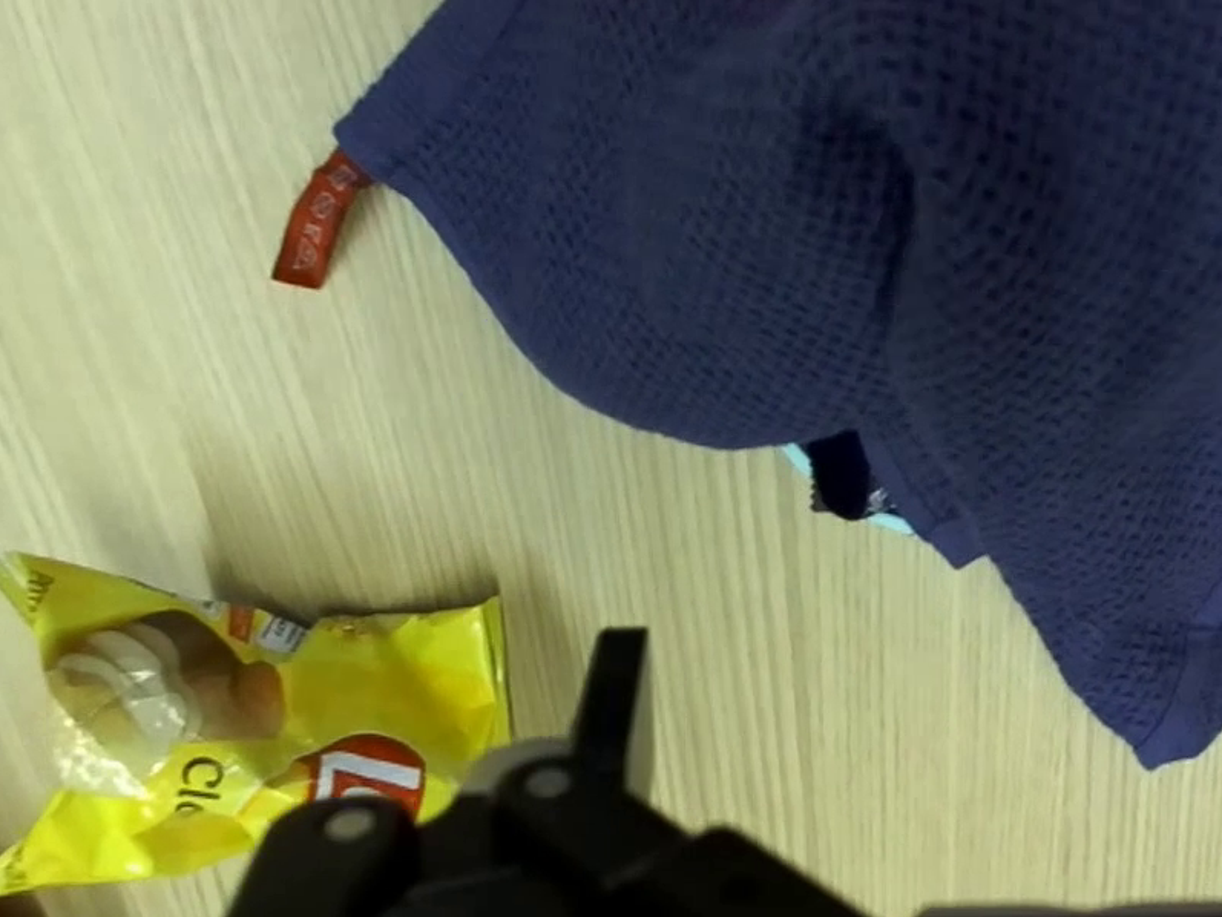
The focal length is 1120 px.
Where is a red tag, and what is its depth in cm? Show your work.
Location: (321, 209)
Opposite edges: (289, 283), (348, 158)
Size in pixels = √((348 − 289)² + (283 − 158)²) = 138 px
Actual size ≈ 3.8 cm
Depth = focal length × actual size / size in pixels = 1120 × 3.8 / 138 = 30.8 cm
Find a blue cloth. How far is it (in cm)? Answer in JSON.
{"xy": [1152, 250], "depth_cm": 18.2}
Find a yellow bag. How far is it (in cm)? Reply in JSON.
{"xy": [238, 710], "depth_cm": 30.9}
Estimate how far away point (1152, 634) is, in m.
0.27
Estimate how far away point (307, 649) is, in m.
0.33
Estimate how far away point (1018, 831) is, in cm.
36.7
